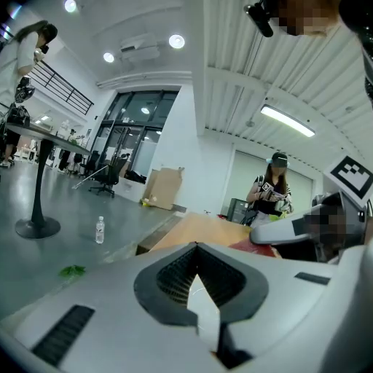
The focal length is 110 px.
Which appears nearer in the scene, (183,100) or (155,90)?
(183,100)

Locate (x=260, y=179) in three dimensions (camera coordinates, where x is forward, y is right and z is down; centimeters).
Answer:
(105.8, 81.2, -7.9)

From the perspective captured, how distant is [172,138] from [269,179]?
309.1cm

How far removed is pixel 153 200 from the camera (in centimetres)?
308.2

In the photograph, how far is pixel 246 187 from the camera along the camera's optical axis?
9.949 feet

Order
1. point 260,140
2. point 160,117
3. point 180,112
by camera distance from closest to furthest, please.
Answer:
point 260,140
point 180,112
point 160,117

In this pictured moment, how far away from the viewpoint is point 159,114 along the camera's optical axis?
3.879 m

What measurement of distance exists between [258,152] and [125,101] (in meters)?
6.134

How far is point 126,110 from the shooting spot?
414.0 cm

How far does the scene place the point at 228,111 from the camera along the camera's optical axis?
214.1cm

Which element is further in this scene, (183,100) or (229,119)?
(183,100)

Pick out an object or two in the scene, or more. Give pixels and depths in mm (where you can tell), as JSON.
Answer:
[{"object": "plate", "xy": [205, 306]}, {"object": "water bottle", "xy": [98, 230]}, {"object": "meat", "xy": [256, 247], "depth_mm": 121}]

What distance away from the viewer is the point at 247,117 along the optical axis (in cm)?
209.0

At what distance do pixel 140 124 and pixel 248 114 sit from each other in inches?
147.09

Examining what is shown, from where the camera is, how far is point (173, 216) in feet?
8.921

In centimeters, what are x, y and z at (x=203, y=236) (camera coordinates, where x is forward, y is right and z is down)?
(47.0, 7.5, 22.8)

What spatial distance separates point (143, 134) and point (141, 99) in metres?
2.005

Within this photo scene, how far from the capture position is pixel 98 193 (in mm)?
2331
